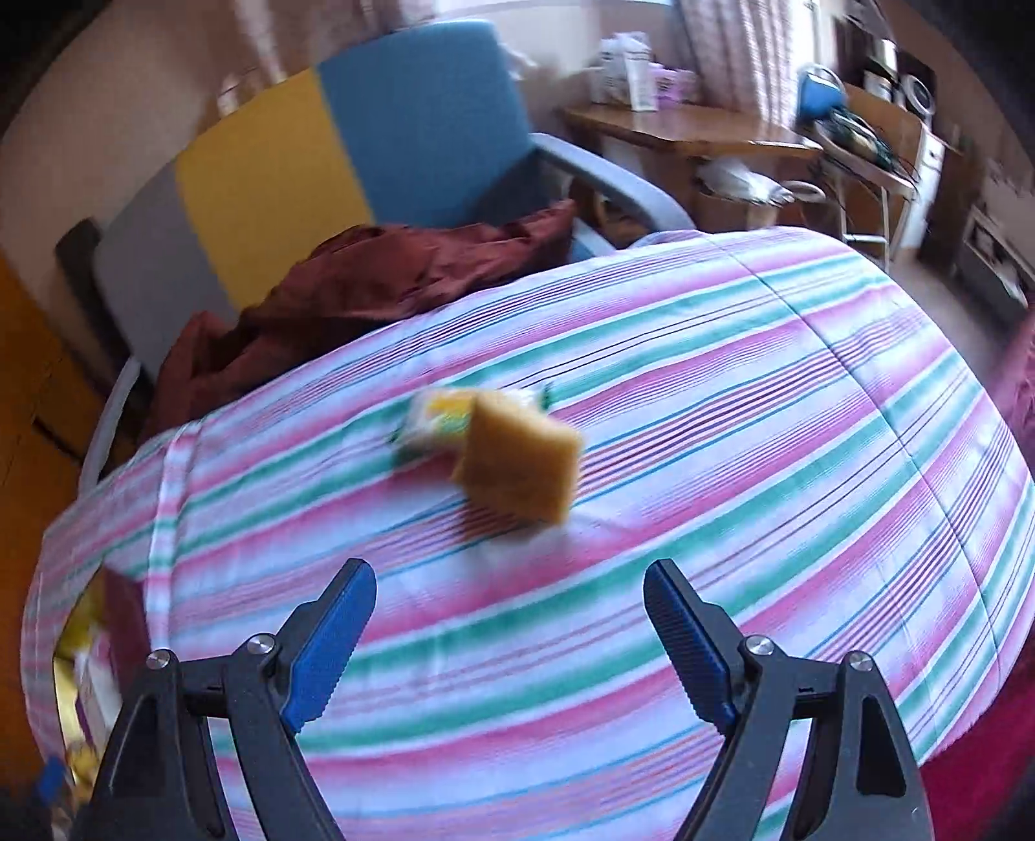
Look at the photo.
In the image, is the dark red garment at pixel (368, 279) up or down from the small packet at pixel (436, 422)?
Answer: Up
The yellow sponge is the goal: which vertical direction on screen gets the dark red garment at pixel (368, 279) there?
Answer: Down
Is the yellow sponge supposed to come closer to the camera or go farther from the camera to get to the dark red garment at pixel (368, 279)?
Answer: Farther
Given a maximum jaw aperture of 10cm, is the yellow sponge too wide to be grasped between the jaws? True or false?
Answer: False
